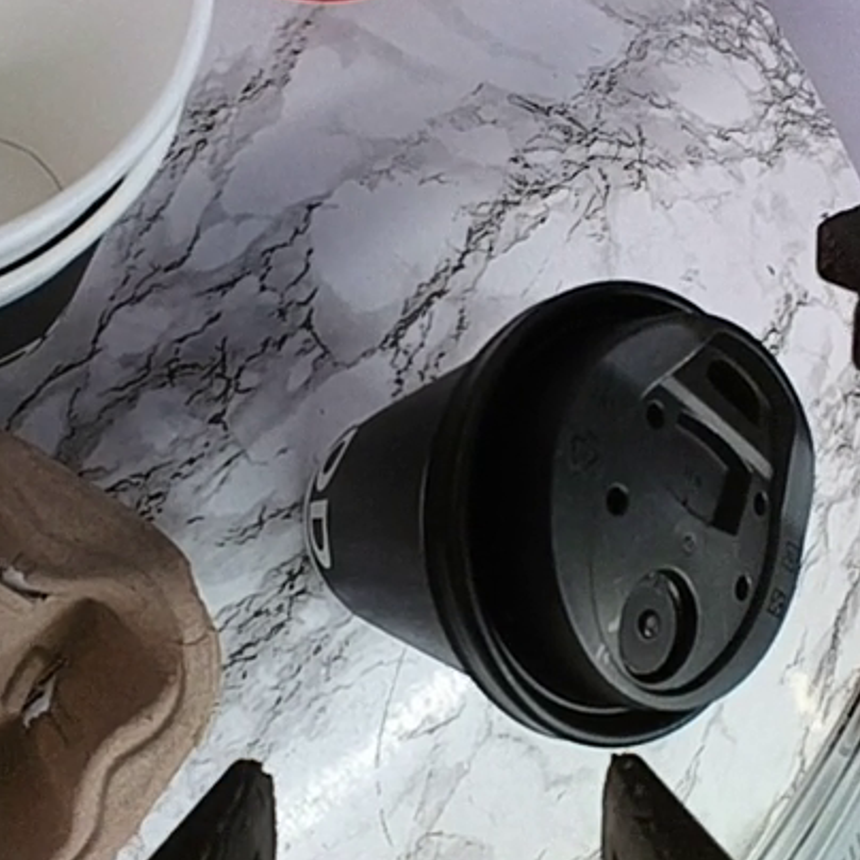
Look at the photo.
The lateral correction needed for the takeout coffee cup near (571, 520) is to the right.
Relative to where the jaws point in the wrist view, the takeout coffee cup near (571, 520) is one inch up.
